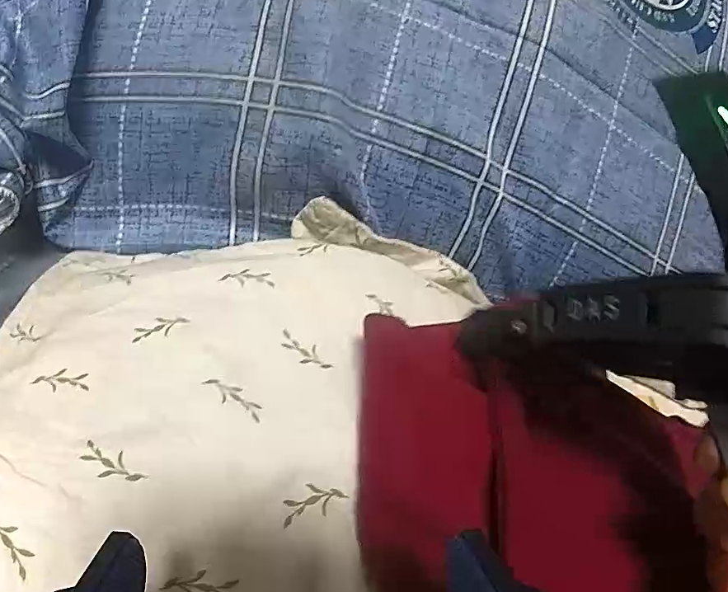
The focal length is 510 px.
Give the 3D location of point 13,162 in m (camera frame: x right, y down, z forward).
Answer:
(-0.204, -0.092, 0.247)

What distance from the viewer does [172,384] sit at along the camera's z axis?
206mm

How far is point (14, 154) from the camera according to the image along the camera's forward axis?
24.7cm

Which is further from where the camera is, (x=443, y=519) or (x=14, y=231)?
(x=14, y=231)

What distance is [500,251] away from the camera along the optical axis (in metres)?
0.35

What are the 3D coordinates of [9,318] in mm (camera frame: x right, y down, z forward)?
(-196, 4, 235)

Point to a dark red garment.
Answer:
(562, 501)

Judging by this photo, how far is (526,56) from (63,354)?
33.2 centimetres

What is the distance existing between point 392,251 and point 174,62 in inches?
7.47

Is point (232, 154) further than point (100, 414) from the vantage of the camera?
Yes

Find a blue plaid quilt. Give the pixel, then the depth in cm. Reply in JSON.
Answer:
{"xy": [331, 48], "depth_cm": 30.0}

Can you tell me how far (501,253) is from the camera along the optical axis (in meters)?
0.35

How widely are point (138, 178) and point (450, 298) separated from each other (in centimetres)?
21.9

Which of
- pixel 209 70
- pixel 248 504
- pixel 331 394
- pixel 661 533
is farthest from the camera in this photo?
pixel 209 70

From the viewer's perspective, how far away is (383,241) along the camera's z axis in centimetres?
33.0

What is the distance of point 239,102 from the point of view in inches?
11.81

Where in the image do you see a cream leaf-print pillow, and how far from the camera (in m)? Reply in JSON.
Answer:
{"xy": [158, 435], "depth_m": 0.183}

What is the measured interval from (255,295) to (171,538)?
0.14 metres

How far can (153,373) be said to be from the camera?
0.21m

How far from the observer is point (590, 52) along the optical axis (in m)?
0.32
